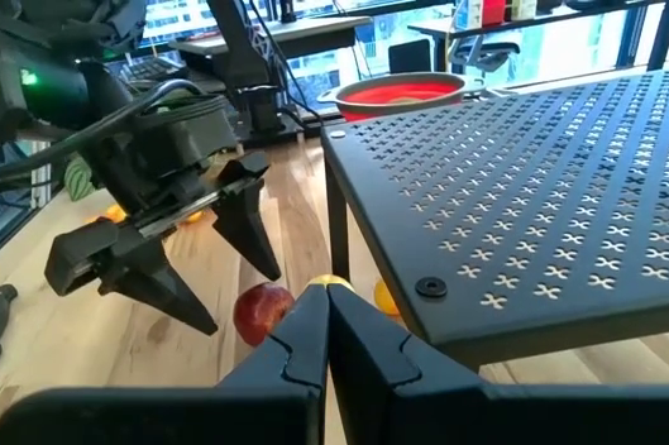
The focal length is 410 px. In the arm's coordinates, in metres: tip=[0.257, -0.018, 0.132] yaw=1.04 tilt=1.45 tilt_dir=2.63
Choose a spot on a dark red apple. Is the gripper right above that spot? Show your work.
Dark red apple: pixel (263, 305)
Going straight down, the gripper lands at: (340, 344)
Gap right in the picture ≈ -0.050 m
Gap up in the picture ≈ 0.143 m
Picture right, in the arm's axes = (cos(yaw), sin(yaw)) = (cos(1.04), sin(1.04)) = (0.506, 0.862)
Picture up, in the arm's axes = (-sin(yaw), cos(yaw)) = (-0.862, 0.506)
Move = gap right * picture right + gap up * picture up = -0.050 * (0.506, 0.862) + 0.143 * (-0.862, 0.506) = (-0.149, 0.029) m
Target = tip + move = (0.257, -0.018) + (-0.149, 0.029) = (0.108, 0.011) m
Distance to move = sqrt((-0.149)^2 + 0.029^2) = 0.152 m
Lined up (within 0.02 m)? 0.152 >= 0.02, so no
